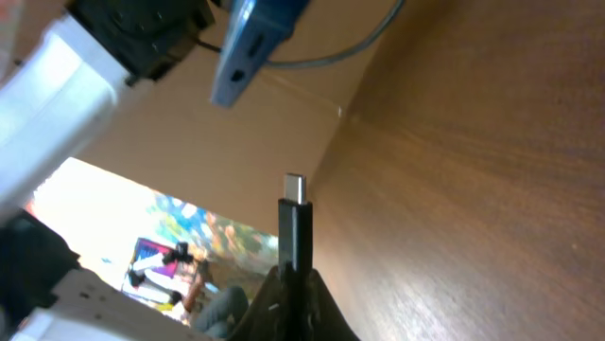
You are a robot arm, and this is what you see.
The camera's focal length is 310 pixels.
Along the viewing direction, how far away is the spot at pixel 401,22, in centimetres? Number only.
73.7

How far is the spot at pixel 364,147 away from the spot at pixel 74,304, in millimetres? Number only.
533

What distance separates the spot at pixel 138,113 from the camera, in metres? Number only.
0.740

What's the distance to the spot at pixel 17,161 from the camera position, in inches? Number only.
8.7

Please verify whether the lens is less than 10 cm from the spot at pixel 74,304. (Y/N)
N

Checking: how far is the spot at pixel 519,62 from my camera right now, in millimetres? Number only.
356

